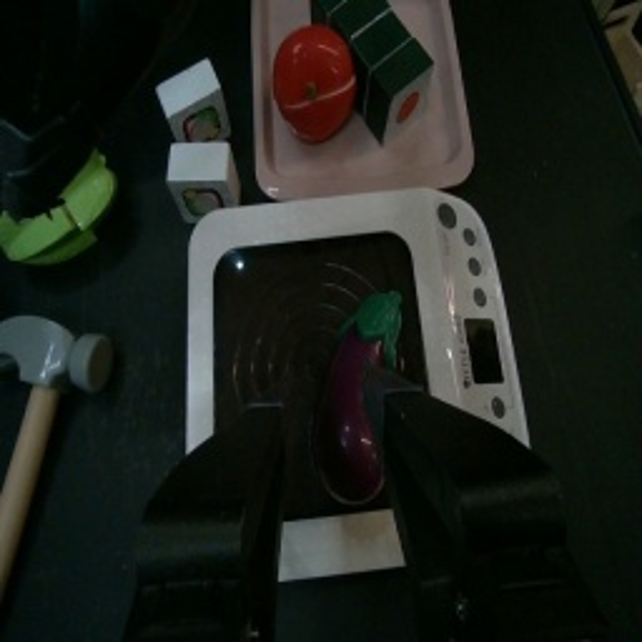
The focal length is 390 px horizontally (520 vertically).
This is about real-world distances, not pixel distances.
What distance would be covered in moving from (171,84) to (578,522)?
1.080ft

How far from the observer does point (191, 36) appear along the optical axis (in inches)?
12.48

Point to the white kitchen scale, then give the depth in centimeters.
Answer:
[447,377], 21.3 centimeters

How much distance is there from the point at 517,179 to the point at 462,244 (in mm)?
80

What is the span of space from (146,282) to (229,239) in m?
0.071

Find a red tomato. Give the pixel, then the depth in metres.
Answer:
(314, 76), 0.261 metres

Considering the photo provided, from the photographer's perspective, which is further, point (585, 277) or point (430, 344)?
point (585, 277)

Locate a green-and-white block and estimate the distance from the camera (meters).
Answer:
(384,63), 0.263 meters

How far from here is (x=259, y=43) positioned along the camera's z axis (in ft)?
1.016

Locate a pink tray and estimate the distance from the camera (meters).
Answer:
[267, 126], 0.293 meters

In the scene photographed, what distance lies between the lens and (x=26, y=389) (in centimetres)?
24.7

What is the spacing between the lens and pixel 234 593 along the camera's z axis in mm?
69

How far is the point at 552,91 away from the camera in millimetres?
299

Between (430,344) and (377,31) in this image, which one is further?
(377,31)

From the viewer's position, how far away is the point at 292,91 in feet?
0.867

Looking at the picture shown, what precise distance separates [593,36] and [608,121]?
6.2 cm

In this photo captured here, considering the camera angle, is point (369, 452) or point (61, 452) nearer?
point (369, 452)

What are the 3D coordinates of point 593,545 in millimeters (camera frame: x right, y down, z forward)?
(155, 95, 223)

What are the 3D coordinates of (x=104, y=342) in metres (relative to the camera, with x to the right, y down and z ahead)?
(-0.131, 0.008, 0.235)

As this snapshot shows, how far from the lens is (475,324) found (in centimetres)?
22.6

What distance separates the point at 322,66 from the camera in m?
0.260
